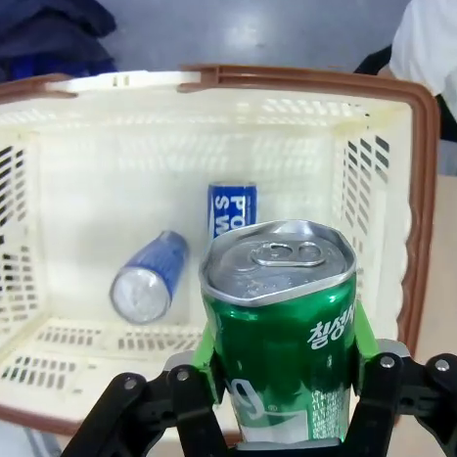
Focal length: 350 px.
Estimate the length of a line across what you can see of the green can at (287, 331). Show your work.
True span ≈ 4.7 cm
Endpoints: (211, 331), (352, 331)
Span in the image = 352 - 211 = 141 px
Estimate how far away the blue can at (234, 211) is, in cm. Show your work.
True span ≈ 4.9 cm
Endpoints: (208, 211), (256, 211)
Span in the image = 256 - 208 = 48 px
Depth = focal length × true span / span in the image = 350 × 4.9 / 48 = 35.7 cm
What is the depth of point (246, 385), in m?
0.112
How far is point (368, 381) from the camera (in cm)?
9.6
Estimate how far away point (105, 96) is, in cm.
20.7
